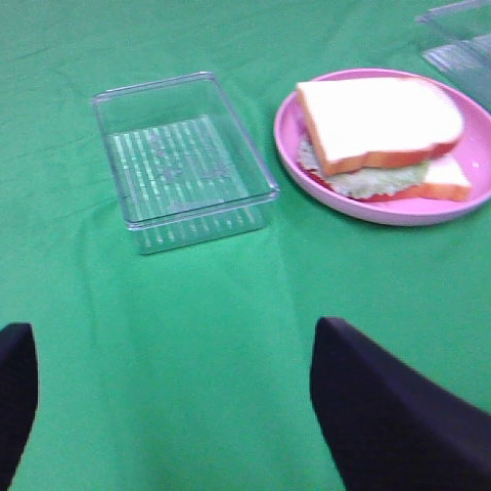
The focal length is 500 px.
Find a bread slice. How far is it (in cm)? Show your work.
Location: (376, 122)
Opposite edges: (308, 129), (458, 111)
Apparent size = sqrt((458 - 308)^2 + (129 - 111)^2) = 151 px
Real size: about 13.9 cm
Depth = focal length * real size / apparent size = 500 * 13.9 / 151 = 46.0 cm
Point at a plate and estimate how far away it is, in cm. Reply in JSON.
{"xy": [477, 152], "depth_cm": 48.7}
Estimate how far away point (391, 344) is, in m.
0.38
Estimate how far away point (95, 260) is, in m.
0.44
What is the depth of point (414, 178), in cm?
45.4
